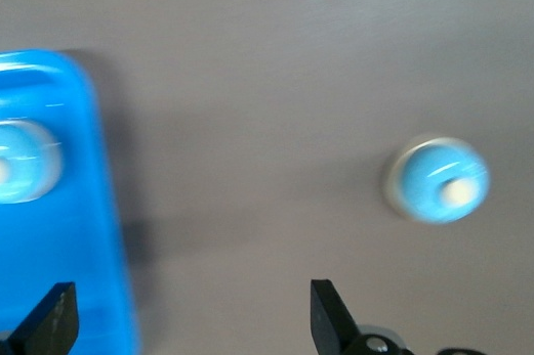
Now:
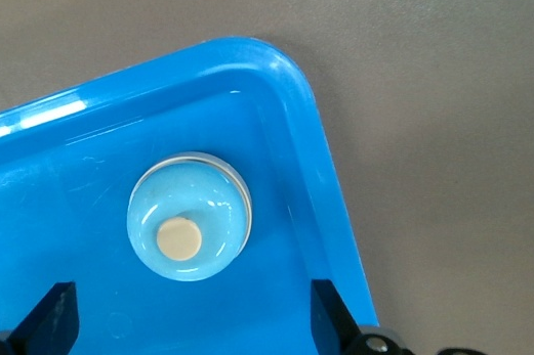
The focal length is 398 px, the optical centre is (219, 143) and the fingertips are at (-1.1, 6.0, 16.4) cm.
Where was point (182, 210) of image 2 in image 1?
out of view
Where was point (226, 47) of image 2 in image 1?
[37, 55]
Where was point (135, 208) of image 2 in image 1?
out of view
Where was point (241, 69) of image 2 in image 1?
[46, 70]
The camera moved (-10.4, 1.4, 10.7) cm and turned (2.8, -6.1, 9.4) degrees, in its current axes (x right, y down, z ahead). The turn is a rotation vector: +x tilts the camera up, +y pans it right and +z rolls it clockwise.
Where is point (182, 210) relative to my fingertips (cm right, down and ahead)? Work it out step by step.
In image 1: out of view, so can't triangulate
Depth ≈ 17.8 cm
Right of the camera = (x - centre x) · depth / focal length = (182 - 219) · 17.8 / 398 = -1.7 cm
Down from the camera = (y - centre y) · depth / focal length = (210 - 143) · 17.8 / 398 = 3.0 cm
Offset = (right, down, depth) - fingertips = (-1.7, 3.0, 17.8) - (-1.1, 6.0, 16.4) = (-0.6, -3.0, 1.4) cm
Would closing now pinch that exact spot? no
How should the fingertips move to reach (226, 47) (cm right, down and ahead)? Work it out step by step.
In image 1: (37, 55)
Lens distortion: small
Corrected for the turn = (37, 55) rotated by (-2.8, 6.1, -9.4) degrees = (77, 104)
Disparity in x = 77 - 226 = -149 px
Pixels from centre = 77 - 219 = -142 px
Depth = (focal length · move right - pixels from centre · move ahead) / disparity = (398 · (-10.4) - (-142) · 10.7) / (-149) = (-4139.2 - (-1519.4)) / (-149) = -2619.8 / (-149) = 17.6 cm
Right of the camera = (x - centre x) · depth / focal length = (226 - 219) · 17.6 / 398 = 0.3 cm
Down from the camera = (y - centre y) · depth / focal length = (47 - 143) · 17.6 / 398 = -4.2 cm
Offset = (right, down, depth) - fingertips = (0.3, -4.2, 17.6) - (-1.1, 6.0, 16.4) = (1.4, -10.2, 1.2) cm
Would closing now pinch that exact spot? no
